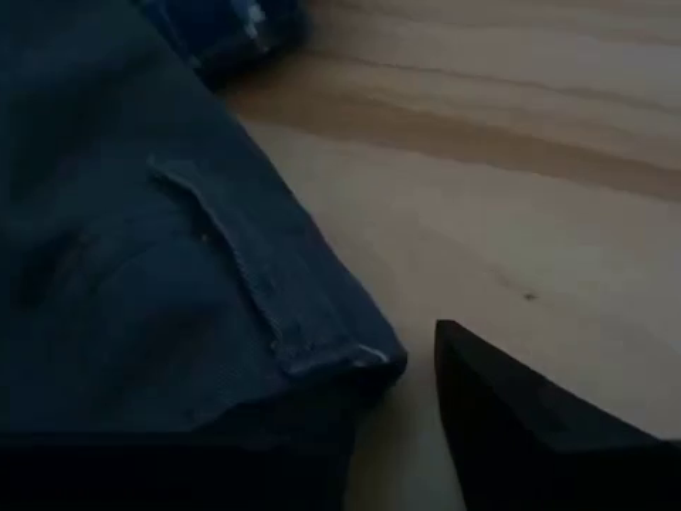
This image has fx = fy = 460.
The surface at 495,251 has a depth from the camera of 127 mm.
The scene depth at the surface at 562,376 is 103 mm.
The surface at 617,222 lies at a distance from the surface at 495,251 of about 34 mm.
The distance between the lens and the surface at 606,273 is 116 mm.
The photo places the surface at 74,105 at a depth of 156 mm.
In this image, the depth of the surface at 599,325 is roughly 108 mm.
